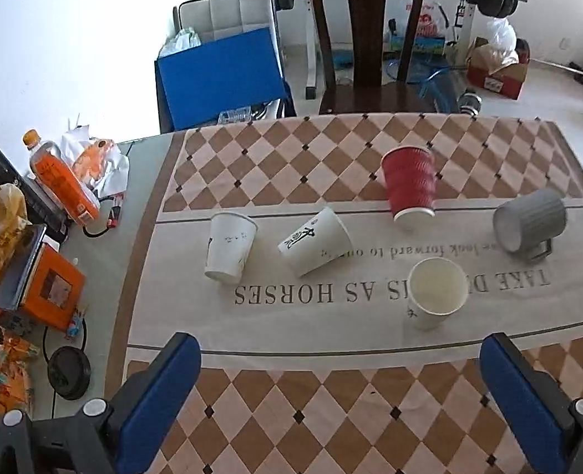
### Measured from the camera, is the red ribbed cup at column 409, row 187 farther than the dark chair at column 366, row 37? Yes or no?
no

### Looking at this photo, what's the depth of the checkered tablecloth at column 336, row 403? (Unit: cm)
around 39.5 cm

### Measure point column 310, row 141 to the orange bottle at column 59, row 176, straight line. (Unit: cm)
around 49.7 cm

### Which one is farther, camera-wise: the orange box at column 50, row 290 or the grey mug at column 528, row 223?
the orange box

